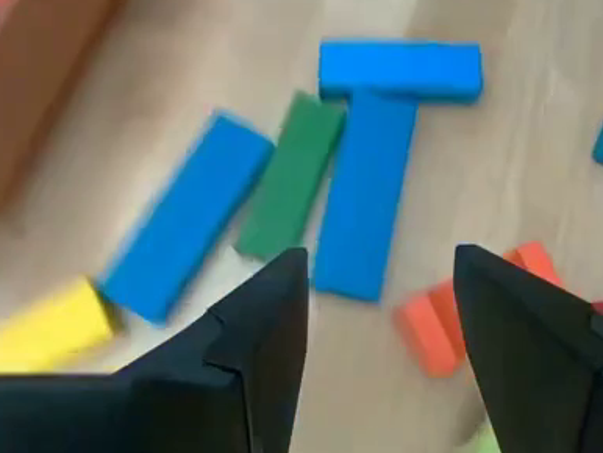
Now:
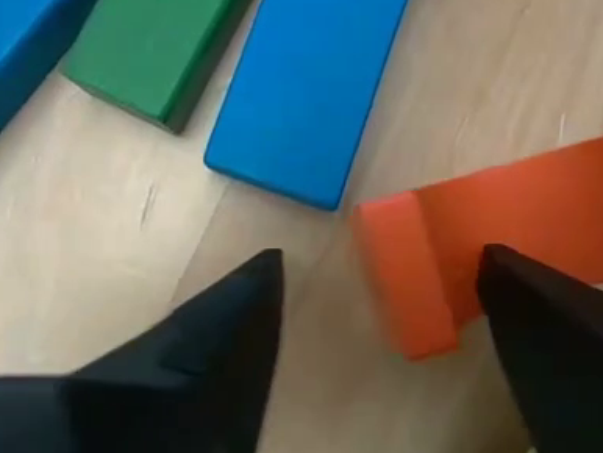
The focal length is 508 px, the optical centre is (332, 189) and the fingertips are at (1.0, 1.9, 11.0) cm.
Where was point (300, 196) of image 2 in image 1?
[357, 296]
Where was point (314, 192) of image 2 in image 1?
[365, 293]
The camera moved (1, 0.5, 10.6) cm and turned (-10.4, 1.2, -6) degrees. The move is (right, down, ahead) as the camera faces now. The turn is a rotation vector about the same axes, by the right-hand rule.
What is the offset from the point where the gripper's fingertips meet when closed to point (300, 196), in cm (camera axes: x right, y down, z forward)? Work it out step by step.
Match in image 1: (357, 296)
Lens distortion: small
Without the rotation = (357, 296) rotated by (10.4, -1.2, 6) degrees = (340, 204)
Parallax in x = 340 - 300 = 40 px
Pixels from centre = 340 - 332 = 8 px
Depth = (focal length * move right - pixels from centre * move ahead) / parallax = (508 * 1 - 8 * 10.6) / 40 = (508 - 84.8) / 40 = 423.2 / 40 = 10.6 cm
Right of the camera = (x - centre x) * depth / focal length = (300 - 332) * 10.6 / 508 = -0.7 cm
Down from the camera = (y - centre y) * depth / focal length = (196 - 189) * 10.6 / 508 = 0.1 cm
Offset = (right, down, depth) - fingertips = (-0.7, 0.1, 10.6) - (1.0, 1.9, 11.0) = (-1.7, -1.8, -0.4) cm
Between the fingers? maybe
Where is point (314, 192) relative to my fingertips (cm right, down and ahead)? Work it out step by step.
Match in image 1: (365, 293)
Lens distortion: small
Without the rotation = (365, 293) rotated by (10.4, -1.2, 6) degrees = (348, 202)
Parallax in x = 348 - 314 = 34 px
Pixels from centre = 348 - 332 = 16 px
Depth = (focal length * move right - pixels from centre * move ahead) / parallax = (508 * 1 - 16 * 10.6) / 34 = (508 - 169.6) / 34 = 338.4 / 34 = 10.0 cm
Right of the camera = (x - centre x) * depth / focal length = (314 - 332) * 10.0 / 508 = -0.4 cm
Down from the camera = (y - centre y) * depth / focal length = (192 - 189) * 10.0 / 508 = 0.1 cm
Offset = (right, down, depth) - fingertips = (-0.4, 0.1, 10.0) - (1.0, 1.9, 11.0) = (-1.4, -1.8, -1.0) cm
Between the fingers? no
